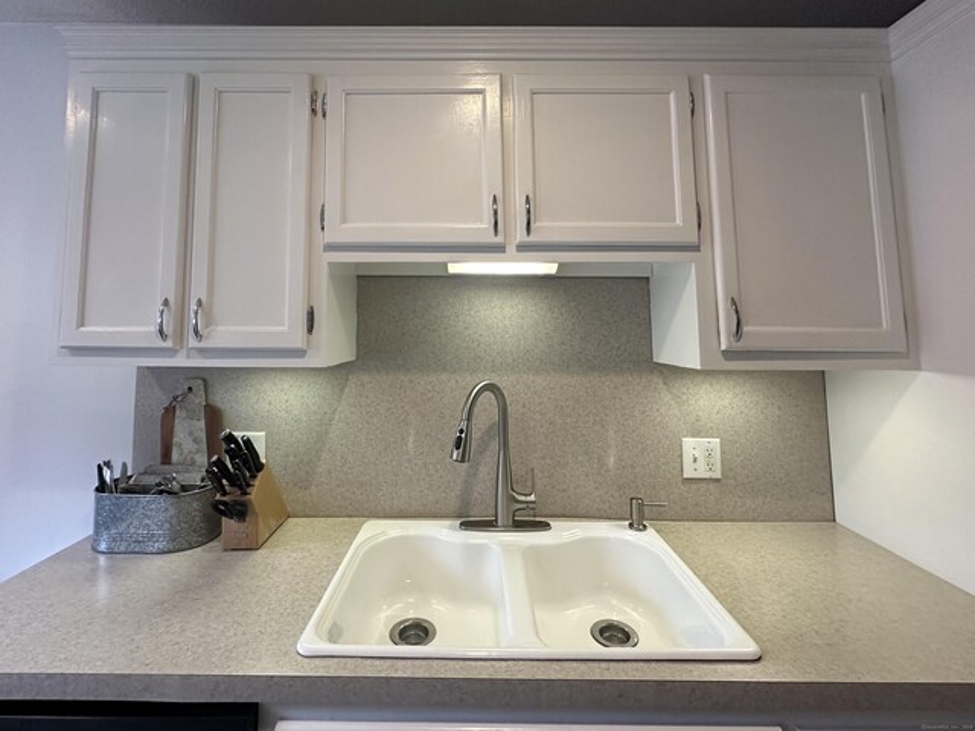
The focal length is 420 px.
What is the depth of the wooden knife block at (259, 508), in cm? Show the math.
Endpoints: (261, 471), (260, 548)
True size ≈ 20.3 cm
Size in the image = √((261 - 260)² + (548 - 471)²) = 77 px
Distance = focal length × true size / size in the image = 420 × 20.3 / 77 = 110.7 cm
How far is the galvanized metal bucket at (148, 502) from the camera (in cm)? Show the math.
Endpoints: (92, 517), (220, 517)
True size ≈ 32.8 cm
Size in the image = 220 - 92 = 128 px
Distance = focal length × true size / size in the image = 420 × 32.8 / 128 = 107.6 cm
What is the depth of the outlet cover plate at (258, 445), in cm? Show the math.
Endpoints: (233, 430), (266, 461)
True size ≈ 14.2 cm
Size in the image = √((266 - 233)² + (461 - 430)²) = 45 px
Distance = focal length × true size / size in the image = 420 × 14.2 / 45 = 132.5 cm
